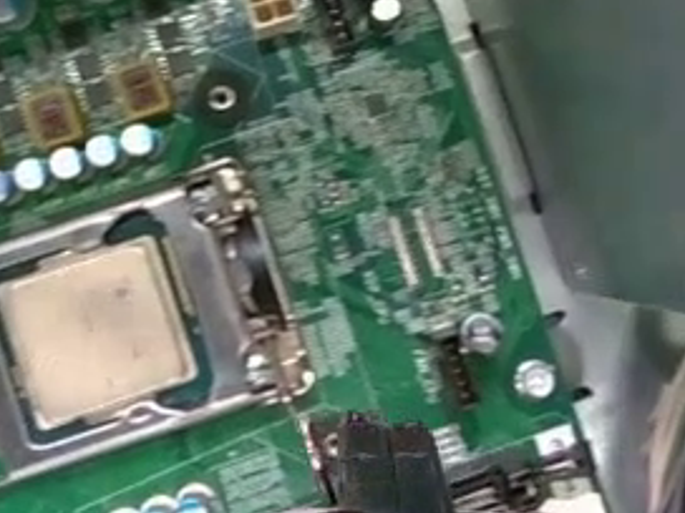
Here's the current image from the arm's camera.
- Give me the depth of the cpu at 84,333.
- About 19.9 centimetres.
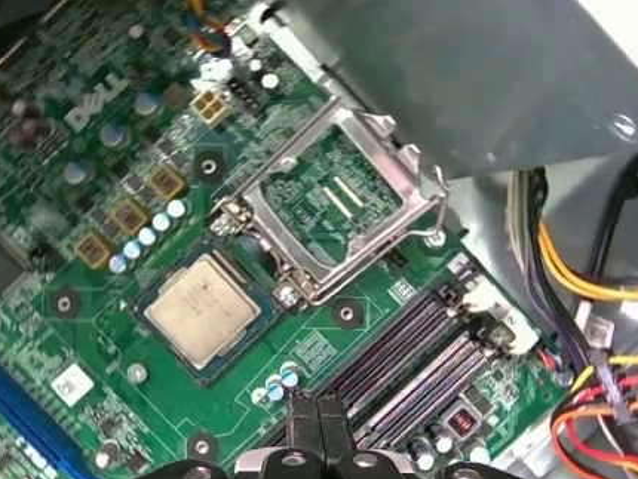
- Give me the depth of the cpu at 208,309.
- About 21.4 centimetres.
